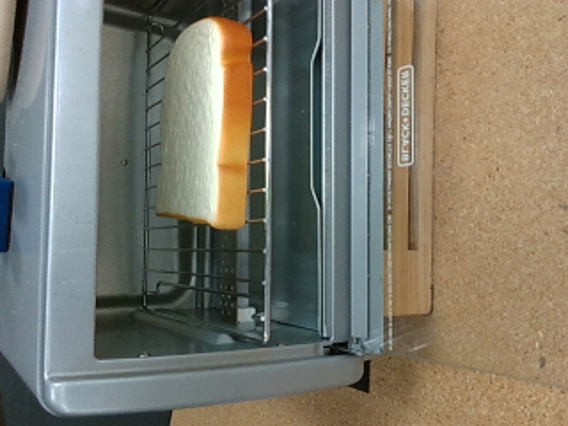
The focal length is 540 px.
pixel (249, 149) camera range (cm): 33.4
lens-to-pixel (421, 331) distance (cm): 38.6
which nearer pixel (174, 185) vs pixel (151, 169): pixel (174, 185)
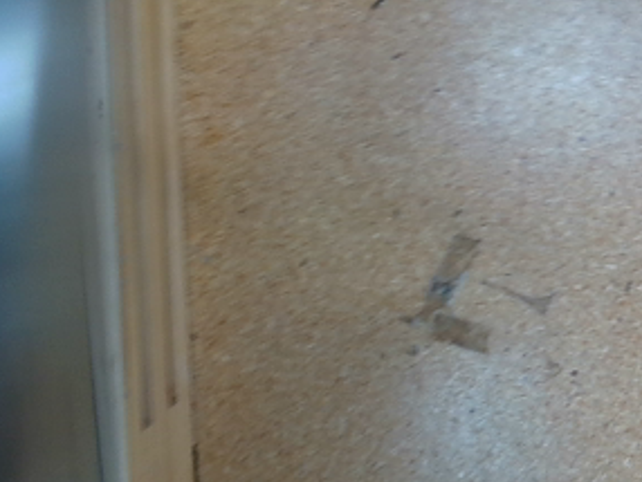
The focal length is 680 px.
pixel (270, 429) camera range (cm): 29.5
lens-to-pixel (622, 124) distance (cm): 26.6
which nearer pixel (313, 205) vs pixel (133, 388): pixel (133, 388)
